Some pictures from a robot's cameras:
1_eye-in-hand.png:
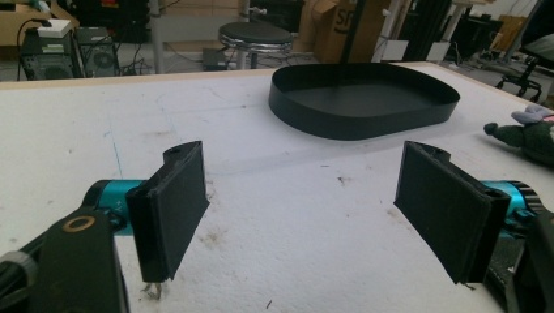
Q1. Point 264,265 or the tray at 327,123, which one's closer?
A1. point 264,265

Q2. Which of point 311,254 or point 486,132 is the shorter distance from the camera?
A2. point 311,254

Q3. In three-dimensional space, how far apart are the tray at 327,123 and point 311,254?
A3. approximately 155 millimetres

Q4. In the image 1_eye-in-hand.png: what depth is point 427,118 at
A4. approximately 365 millimetres

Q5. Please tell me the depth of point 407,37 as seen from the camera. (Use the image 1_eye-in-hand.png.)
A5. approximately 2101 millimetres

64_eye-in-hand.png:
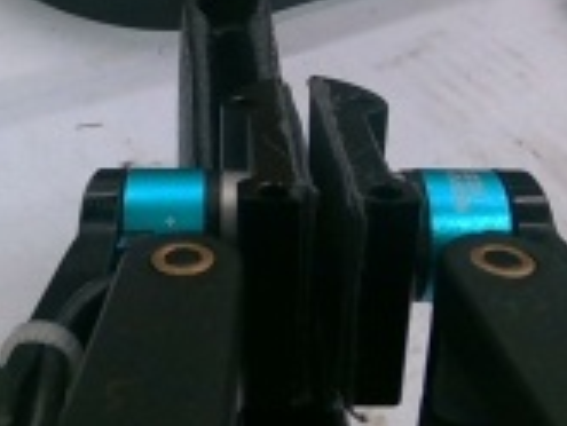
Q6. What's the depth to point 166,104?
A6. approximately 248 millimetres

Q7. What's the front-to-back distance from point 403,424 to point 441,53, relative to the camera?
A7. approximately 107 millimetres

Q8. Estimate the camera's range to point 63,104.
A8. approximately 237 millimetres

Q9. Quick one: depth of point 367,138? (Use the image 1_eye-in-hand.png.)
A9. approximately 324 millimetres

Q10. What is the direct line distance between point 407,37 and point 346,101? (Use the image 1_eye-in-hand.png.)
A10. approximately 2076 millimetres

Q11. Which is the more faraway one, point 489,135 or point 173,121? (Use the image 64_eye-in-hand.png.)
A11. point 489,135

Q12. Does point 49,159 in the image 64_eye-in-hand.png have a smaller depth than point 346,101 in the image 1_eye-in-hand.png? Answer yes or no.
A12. yes

